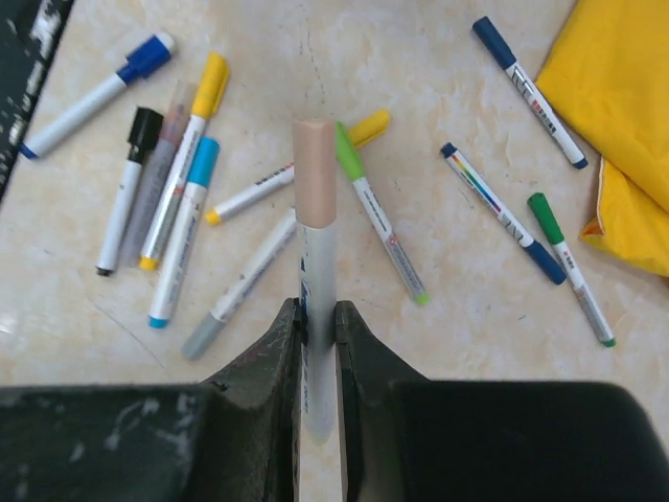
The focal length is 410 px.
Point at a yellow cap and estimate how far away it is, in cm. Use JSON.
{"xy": [216, 72], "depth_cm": 25.6}
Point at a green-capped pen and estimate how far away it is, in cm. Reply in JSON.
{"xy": [537, 203], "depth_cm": 31.2}
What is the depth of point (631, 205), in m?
0.318
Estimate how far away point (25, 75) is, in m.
0.239
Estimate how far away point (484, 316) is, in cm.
31.2
